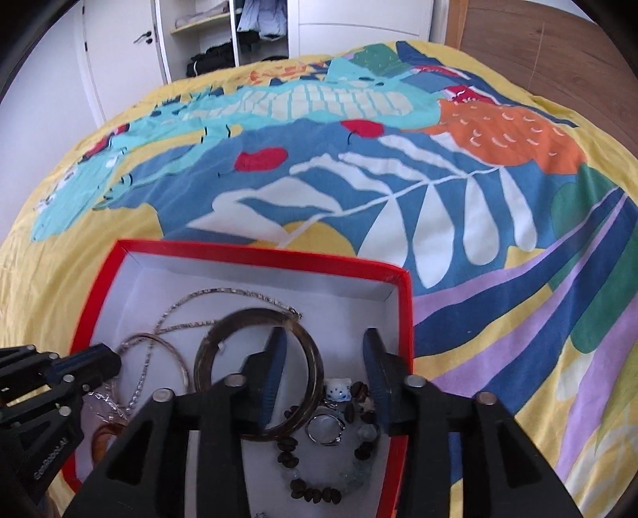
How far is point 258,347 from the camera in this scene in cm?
13.6

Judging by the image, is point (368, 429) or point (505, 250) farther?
point (505, 250)

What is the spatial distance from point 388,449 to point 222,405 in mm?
78

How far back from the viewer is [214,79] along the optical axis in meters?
0.597

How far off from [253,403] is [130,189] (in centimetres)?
32.1

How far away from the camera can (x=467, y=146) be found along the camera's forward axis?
24.7 cm

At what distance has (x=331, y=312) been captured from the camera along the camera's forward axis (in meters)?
0.145

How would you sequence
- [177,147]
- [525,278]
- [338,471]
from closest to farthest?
1. [338,471]
2. [525,278]
3. [177,147]

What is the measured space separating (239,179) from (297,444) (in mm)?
232

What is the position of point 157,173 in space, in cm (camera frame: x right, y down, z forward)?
(-21.5, -12.6, 24.4)

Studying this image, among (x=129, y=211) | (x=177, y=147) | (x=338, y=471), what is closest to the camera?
(x=338, y=471)

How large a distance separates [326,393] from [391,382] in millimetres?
50

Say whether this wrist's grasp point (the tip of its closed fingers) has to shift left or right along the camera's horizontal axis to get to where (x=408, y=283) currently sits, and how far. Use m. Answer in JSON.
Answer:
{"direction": "right", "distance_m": 0.040}

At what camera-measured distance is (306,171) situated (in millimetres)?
209

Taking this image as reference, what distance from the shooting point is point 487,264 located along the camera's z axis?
0.156 meters

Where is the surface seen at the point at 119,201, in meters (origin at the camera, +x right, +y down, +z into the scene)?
(-0.262, -0.090, 0.223)

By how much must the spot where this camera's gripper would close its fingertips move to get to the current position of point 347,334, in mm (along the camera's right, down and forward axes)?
(12, 0, 8)

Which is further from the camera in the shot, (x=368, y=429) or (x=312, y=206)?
(x=312, y=206)

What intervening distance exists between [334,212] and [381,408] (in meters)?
0.142

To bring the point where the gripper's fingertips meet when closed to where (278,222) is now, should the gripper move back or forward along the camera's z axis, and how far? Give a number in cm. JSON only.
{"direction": "forward", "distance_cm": 4.4}

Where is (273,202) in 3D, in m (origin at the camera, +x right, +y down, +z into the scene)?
(-0.039, -0.053, 0.182)

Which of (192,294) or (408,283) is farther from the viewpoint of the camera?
(192,294)

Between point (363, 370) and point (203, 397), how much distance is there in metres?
0.085

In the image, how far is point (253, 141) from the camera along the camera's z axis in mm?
270

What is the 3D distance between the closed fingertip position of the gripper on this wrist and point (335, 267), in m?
0.039

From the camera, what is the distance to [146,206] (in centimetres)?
20.7

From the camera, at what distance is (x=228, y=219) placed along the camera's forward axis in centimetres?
17.5
